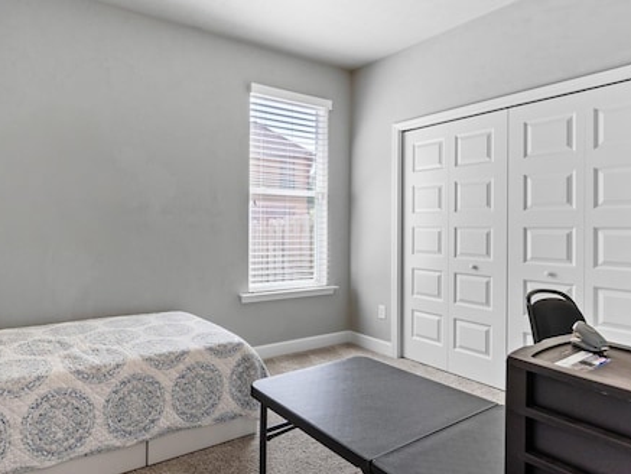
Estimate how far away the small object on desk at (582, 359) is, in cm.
84.1
